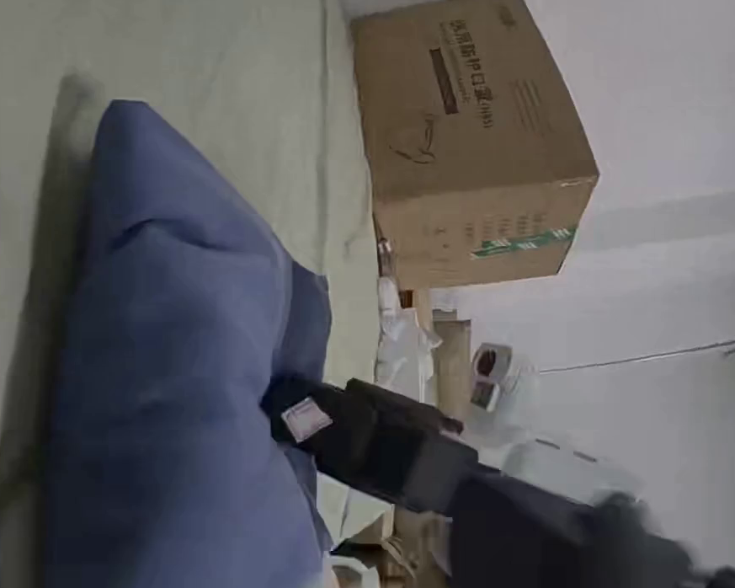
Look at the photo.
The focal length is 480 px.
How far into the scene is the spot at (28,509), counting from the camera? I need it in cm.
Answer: ~10.0cm
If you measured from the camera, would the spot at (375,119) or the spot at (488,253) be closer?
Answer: the spot at (375,119)
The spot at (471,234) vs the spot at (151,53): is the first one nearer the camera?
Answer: no
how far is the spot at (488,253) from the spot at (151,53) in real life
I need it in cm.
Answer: ~113.3cm
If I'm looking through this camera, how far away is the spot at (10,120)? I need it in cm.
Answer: ~10.3cm
